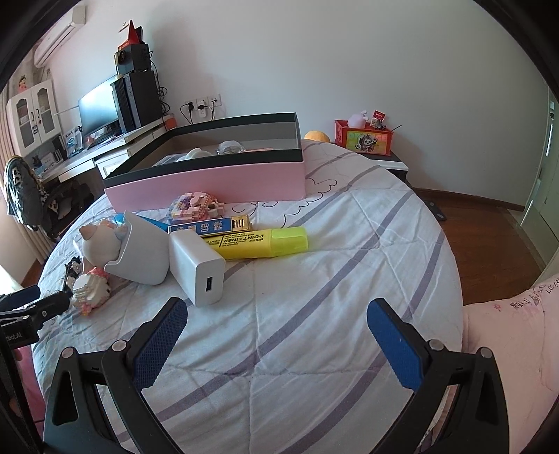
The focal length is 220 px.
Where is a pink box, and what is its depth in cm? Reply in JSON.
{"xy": [217, 177], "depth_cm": 22.5}
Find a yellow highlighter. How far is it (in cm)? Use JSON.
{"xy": [258, 242], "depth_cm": 17.2}
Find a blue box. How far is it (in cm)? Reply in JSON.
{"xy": [209, 226], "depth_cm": 18.9}
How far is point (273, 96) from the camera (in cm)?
114.0
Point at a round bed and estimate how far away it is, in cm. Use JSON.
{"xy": [314, 314], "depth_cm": 13.4}
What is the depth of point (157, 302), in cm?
14.9
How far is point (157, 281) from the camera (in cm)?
16.0
